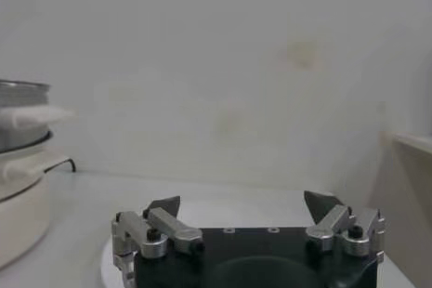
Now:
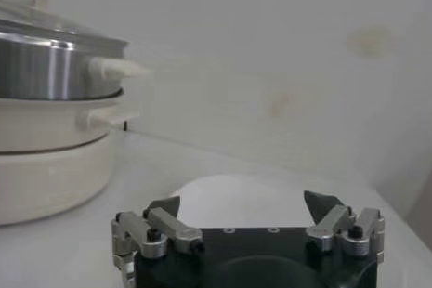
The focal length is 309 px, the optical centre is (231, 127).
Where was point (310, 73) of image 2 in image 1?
[251, 91]
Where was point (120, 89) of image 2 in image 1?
[48, 133]
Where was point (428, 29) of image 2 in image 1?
[352, 37]
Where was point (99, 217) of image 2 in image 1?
[37, 270]
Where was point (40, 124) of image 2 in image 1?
out of view
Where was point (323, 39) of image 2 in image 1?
[258, 57]
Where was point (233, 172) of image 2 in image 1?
[187, 198]
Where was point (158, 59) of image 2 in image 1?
[101, 96]
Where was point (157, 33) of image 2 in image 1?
[96, 70]
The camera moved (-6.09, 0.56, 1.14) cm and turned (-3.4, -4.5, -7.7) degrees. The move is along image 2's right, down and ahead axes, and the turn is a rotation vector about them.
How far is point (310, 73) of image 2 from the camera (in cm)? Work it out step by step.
Match in image 1: (251, 91)
Lens distortion: small
Corrected for the turn = (251, 91) rotated by (3.4, 4.5, 7.7) degrees = (282, 77)
Disparity in x = 282 - 310 = -28 px
Pixels from centre = 282 - 231 = 51 px
Depth = (focal length × move right - pixels from centre × move ahead) / disparity = (309 × (-6.09) - 51 × 1.14) / (-28) = (-1881.81 - 58.14) / (-28) = -1939.95 / (-28) = 69.3 cm
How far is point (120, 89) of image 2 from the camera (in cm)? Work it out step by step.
Match in image 1: (48, 133)
Lens distortion: small
Corrected for the turn = (48, 133) rotated by (3.4, 4.5, 7.7) degrees = (81, 93)
Disparity in x = 81 - 120 = -39 px
Pixels from centre = 81 - 231 = -150 px
Depth = (focal length × move right - pixels from centre × move ahead) / disparity = (309 × (-6.09) - (-150) × 1.14) / (-39) = (-1881.81 - (-171)) / (-39) = -1710.81 / (-39) = 43.9 cm
